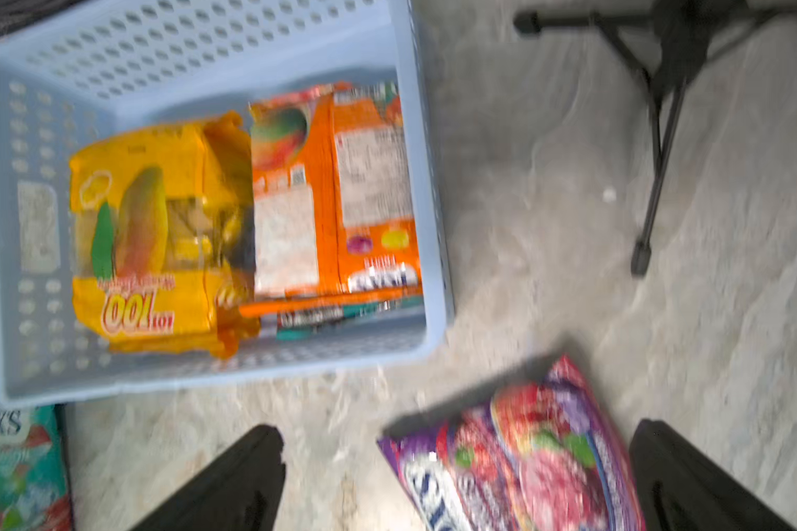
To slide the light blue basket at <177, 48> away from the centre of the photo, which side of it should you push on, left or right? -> right
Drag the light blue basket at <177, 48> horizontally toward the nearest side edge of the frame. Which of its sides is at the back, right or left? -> right
